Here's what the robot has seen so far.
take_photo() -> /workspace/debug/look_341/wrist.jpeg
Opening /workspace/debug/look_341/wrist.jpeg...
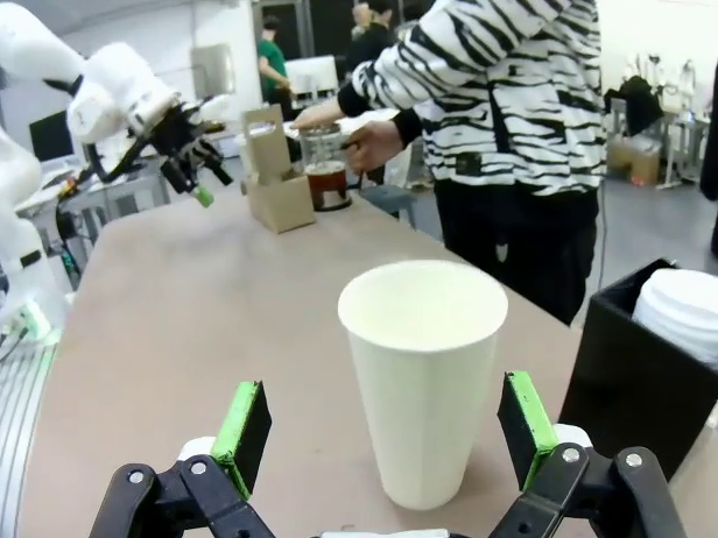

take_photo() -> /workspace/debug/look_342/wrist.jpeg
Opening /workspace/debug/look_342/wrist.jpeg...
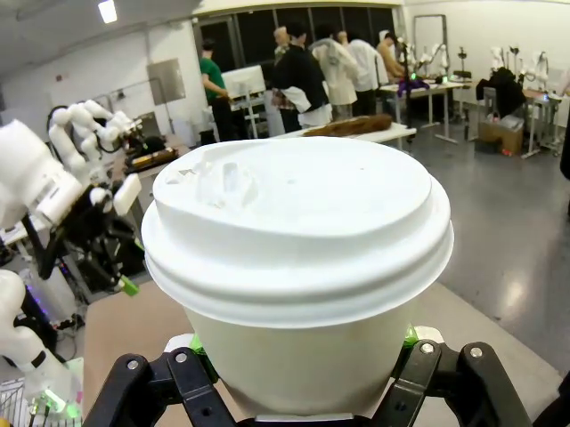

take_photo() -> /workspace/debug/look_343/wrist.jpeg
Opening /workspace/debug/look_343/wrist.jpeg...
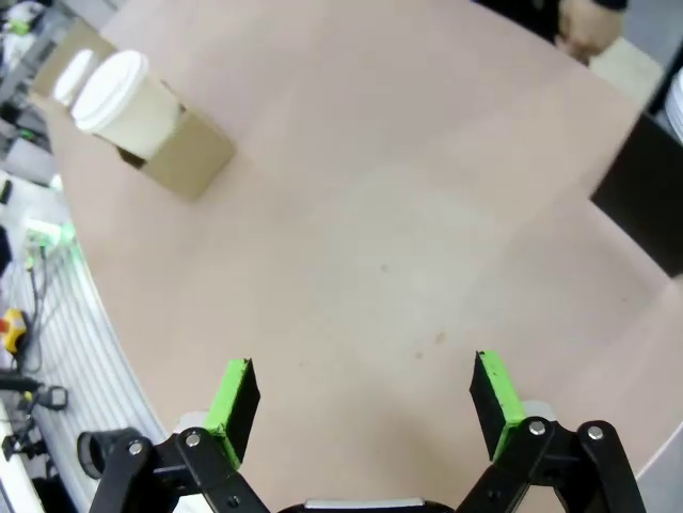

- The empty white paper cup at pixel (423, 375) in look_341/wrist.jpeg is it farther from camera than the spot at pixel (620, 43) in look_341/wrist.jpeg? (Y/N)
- N
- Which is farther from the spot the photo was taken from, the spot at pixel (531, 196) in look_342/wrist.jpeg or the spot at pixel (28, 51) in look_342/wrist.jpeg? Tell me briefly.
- It's the spot at pixel (28, 51) in look_342/wrist.jpeg.
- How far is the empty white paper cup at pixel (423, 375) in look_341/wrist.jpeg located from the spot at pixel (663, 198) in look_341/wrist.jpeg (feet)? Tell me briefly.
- Close to 15 ft.
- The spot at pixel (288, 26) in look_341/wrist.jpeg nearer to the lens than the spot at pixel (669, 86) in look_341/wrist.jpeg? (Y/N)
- N
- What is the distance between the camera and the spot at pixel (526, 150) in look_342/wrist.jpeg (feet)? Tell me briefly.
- Close to 12 ft.
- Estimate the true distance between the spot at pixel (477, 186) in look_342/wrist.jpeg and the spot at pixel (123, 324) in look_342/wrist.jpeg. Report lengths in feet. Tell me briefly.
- Somewhere around 11 ft.
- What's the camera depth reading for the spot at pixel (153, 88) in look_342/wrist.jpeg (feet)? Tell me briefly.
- The depth is 17 ft.
